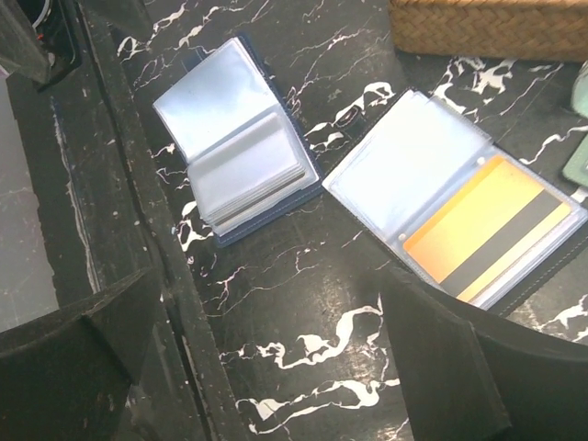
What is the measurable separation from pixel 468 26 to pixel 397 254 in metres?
0.152

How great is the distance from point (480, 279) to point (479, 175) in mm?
68

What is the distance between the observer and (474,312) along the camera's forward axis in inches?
3.83

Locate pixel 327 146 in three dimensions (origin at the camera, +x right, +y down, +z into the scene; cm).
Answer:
(2.6, -5.8, 31.7)

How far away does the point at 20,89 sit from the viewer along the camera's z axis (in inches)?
18.15

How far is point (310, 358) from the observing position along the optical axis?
0.295 meters

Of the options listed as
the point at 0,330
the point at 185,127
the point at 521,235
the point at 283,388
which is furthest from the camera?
the point at 0,330

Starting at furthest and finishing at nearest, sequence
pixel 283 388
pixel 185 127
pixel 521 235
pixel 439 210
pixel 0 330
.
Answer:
pixel 0 330 → pixel 185 127 → pixel 283 388 → pixel 439 210 → pixel 521 235

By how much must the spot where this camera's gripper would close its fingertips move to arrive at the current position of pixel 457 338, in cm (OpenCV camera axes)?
(4.5, 0.5, -6.0)

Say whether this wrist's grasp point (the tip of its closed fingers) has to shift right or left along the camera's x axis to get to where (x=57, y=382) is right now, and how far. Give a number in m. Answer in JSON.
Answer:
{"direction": "left", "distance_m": 0.038}

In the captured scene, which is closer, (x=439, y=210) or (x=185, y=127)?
(x=439, y=210)

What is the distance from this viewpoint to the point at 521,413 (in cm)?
6.7

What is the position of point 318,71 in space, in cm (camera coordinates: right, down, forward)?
(2.0, -12.3, 33.0)

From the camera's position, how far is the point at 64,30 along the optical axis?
17.55 inches

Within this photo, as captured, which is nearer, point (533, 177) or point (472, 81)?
point (533, 177)

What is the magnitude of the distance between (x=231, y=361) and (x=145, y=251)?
0.133 meters

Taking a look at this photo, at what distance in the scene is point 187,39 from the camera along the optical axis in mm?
384

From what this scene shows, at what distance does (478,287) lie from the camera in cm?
25.2

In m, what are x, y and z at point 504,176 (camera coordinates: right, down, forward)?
(0.134, -0.028, 0.260)

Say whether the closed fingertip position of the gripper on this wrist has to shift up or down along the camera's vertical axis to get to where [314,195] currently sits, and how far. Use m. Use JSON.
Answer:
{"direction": "up", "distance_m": 0.040}

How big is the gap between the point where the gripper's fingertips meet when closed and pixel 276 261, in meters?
0.168

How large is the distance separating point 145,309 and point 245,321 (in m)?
0.194

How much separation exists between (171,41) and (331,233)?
25.6 cm

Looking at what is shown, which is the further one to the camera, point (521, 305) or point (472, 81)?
point (472, 81)

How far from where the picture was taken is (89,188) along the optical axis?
0.401 metres

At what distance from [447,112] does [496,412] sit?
9.69 inches

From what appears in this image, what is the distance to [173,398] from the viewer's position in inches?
13.00
